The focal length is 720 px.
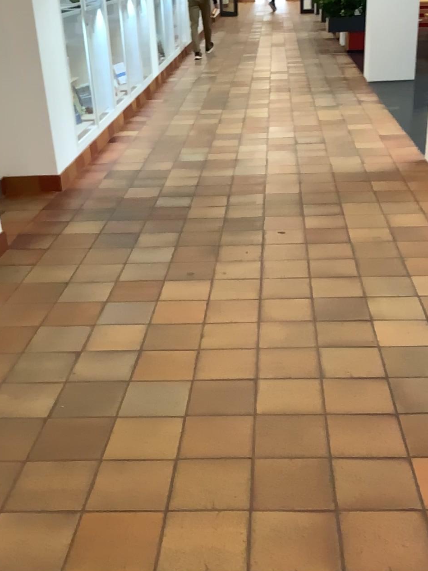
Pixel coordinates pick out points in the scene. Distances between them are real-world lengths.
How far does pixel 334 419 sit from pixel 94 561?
98cm

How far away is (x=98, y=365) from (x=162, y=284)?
835mm

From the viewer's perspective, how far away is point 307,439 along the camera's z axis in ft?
8.01

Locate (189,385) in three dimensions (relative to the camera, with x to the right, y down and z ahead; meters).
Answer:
(-0.10, 0.39, 2.81)

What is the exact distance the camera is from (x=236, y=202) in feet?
15.9

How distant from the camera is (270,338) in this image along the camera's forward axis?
3.12m

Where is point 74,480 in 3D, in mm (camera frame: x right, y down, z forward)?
(-443, 619, 2305)

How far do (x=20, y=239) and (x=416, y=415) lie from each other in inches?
110

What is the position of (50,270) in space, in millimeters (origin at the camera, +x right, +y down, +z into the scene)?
(-891, -82, 3984)

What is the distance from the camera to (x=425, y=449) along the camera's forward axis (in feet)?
7.69

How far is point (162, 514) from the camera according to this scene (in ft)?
7.01

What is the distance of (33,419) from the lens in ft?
8.67

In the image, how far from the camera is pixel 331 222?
443 cm

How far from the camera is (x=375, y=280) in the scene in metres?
3.62

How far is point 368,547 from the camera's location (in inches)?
77.0
